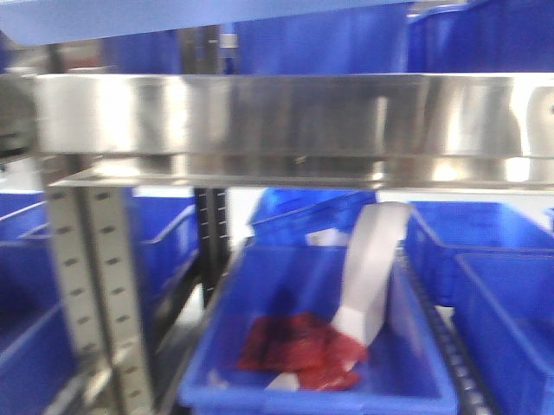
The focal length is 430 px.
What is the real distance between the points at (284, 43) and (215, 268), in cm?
75.9
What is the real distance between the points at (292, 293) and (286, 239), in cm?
12.9
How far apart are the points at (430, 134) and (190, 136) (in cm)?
21.1
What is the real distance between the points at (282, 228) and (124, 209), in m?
0.512
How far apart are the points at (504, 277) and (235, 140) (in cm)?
83.5
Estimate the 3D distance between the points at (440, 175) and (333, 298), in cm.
65.4
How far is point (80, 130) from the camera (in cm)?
39.3
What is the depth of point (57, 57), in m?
0.503
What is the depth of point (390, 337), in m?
0.916
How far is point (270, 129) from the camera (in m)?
0.380
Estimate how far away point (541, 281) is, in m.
0.979
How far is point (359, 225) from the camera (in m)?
0.982
